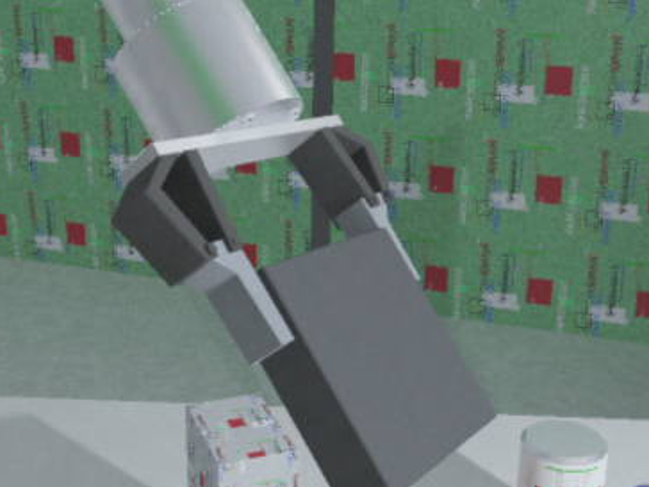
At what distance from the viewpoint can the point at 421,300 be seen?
0.45 metres

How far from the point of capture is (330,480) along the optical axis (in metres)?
0.38

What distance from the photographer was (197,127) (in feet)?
1.34

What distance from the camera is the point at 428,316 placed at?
0.45 metres
